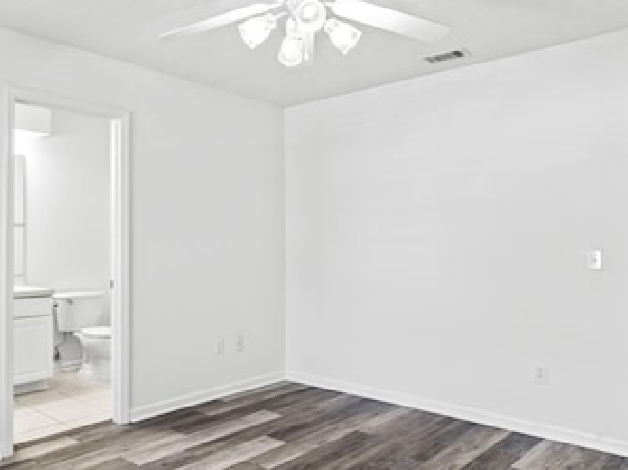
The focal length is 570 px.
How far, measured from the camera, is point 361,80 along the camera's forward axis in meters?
4.41

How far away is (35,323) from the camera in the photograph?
4.45 metres

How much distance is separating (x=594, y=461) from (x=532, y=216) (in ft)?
4.89

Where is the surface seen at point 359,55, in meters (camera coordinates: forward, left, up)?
(3.83, -0.28, 1.17)

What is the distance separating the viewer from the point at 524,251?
3953 mm

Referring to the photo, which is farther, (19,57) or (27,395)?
(27,395)

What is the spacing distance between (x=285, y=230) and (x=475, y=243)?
1.72 m

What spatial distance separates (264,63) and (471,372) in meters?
2.58

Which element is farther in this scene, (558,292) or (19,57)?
(558,292)

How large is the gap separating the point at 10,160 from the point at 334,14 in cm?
202

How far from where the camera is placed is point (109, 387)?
4.73 metres

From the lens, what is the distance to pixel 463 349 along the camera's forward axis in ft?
13.8

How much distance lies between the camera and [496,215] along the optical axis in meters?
4.08

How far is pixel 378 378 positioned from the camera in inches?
181

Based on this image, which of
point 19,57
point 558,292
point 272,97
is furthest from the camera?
point 272,97

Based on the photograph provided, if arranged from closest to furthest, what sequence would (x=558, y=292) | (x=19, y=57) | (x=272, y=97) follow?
(x=19, y=57) → (x=558, y=292) → (x=272, y=97)

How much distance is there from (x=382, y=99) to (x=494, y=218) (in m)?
1.29

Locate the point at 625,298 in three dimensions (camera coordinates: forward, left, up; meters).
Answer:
(3.60, -1.79, -0.38)

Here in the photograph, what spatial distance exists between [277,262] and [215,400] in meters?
1.36

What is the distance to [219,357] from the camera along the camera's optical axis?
4.49 m

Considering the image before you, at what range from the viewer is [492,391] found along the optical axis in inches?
160

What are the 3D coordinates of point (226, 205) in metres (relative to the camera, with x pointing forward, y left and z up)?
(4.60, 0.73, 0.24)
